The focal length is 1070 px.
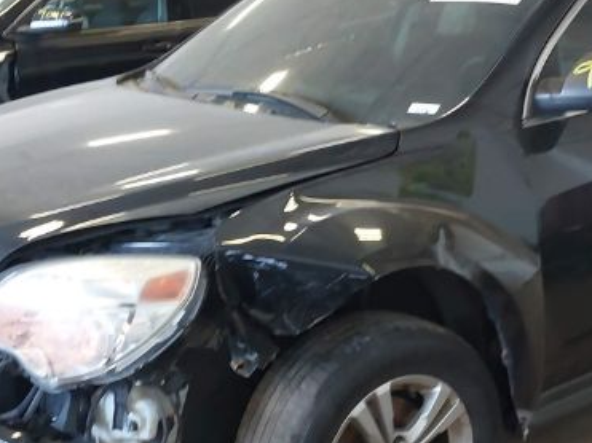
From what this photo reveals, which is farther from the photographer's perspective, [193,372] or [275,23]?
[275,23]

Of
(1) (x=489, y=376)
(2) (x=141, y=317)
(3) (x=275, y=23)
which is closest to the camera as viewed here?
(2) (x=141, y=317)

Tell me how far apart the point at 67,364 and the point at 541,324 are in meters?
1.21

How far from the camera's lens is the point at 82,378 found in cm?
212

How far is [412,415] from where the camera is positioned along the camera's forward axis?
2.53 meters

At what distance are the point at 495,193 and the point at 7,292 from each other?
3.80 feet

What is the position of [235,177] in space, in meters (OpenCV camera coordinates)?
(-0.13, -0.10, 2.35)

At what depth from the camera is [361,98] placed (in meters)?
2.78

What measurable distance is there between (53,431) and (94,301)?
302 mm

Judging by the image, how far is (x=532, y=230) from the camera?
2633mm

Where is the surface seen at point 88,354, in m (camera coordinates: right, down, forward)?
(-0.41, 0.27, 2.13)

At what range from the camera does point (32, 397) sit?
2.23m

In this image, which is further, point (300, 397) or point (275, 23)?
point (275, 23)

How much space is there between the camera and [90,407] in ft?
7.18

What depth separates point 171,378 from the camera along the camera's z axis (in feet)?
7.26

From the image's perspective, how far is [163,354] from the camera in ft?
7.05

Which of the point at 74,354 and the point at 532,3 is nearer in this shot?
the point at 74,354

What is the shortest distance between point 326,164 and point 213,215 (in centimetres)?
32

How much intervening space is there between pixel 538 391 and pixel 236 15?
1.63 meters

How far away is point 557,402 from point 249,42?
142 cm

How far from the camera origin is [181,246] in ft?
7.25

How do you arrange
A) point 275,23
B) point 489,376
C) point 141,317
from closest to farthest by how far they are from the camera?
point 141,317 < point 489,376 < point 275,23

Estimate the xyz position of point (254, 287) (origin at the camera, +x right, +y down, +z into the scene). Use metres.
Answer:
(-0.09, 0.14, 2.25)
